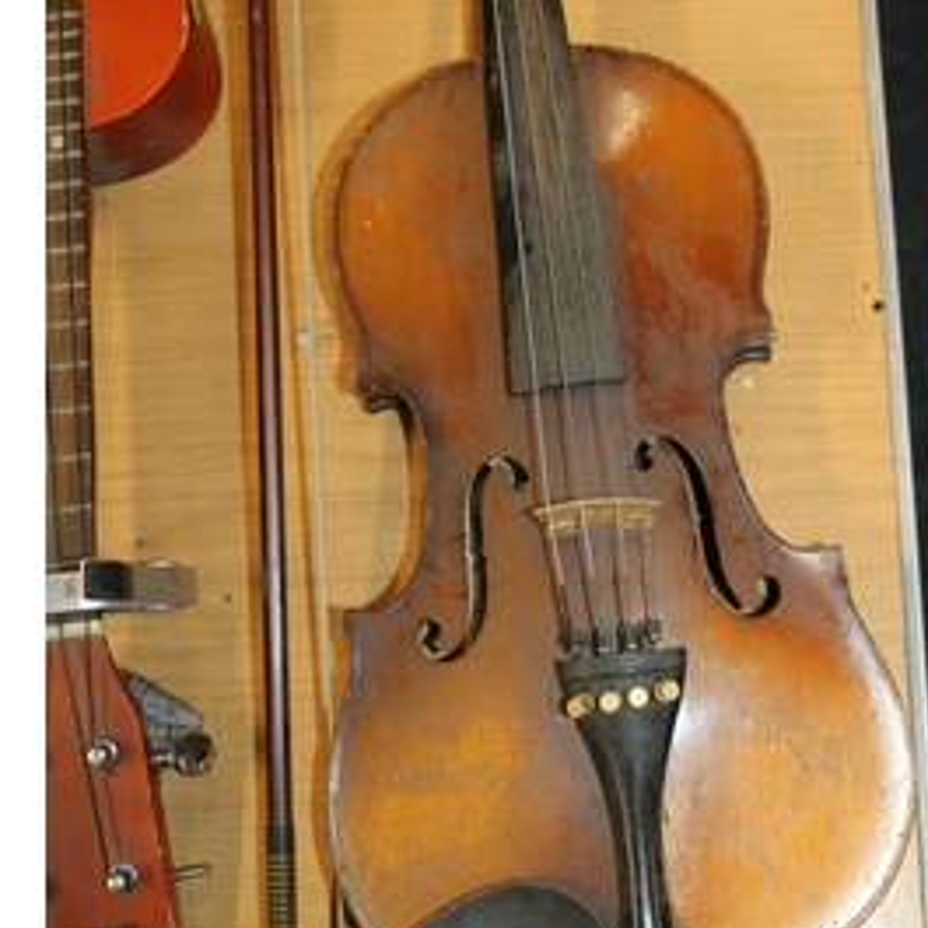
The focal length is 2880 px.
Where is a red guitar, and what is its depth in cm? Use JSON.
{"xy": [120, 127], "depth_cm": 116.7}
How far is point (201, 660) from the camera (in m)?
1.193
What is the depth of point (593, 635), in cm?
110.8
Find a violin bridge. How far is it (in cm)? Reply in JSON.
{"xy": [597, 516], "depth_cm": 112.0}
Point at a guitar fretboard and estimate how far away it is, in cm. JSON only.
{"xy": [68, 292], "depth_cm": 114.3}
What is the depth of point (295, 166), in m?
1.232
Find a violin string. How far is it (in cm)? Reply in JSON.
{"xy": [579, 236], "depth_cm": 114.5}
